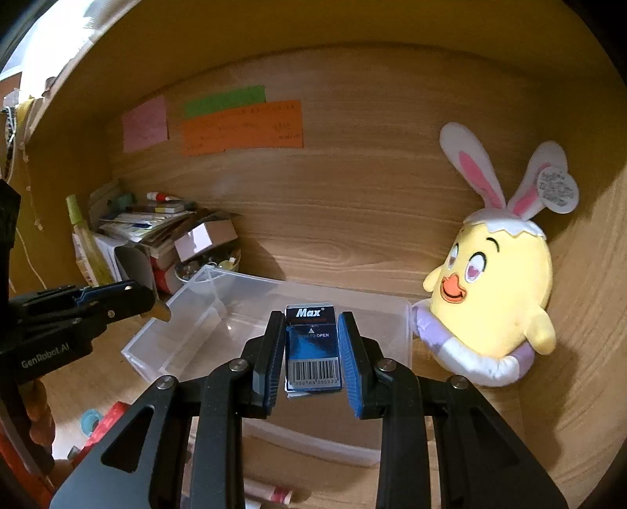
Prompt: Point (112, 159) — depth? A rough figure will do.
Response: 38 cm

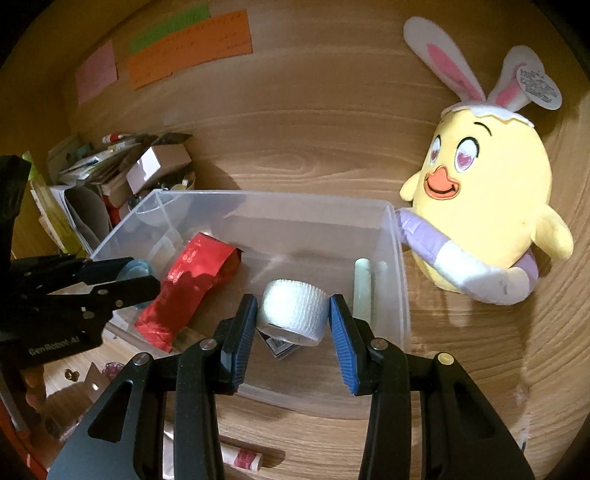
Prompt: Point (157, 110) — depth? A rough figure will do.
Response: 26 cm

